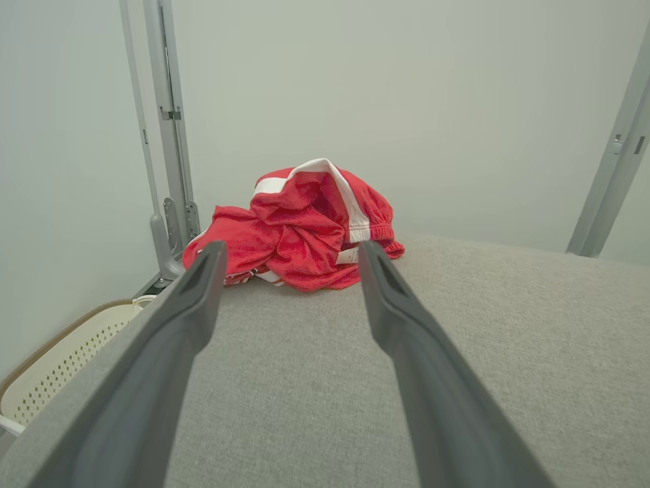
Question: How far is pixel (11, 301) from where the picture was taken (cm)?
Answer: 46.2 cm

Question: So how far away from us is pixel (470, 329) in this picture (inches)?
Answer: 12.9 in

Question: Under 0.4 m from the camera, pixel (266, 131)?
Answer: no

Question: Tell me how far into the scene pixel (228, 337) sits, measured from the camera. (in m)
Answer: 0.302 m

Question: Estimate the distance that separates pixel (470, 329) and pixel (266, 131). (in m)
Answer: 0.644 m

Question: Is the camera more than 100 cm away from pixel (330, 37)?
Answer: no

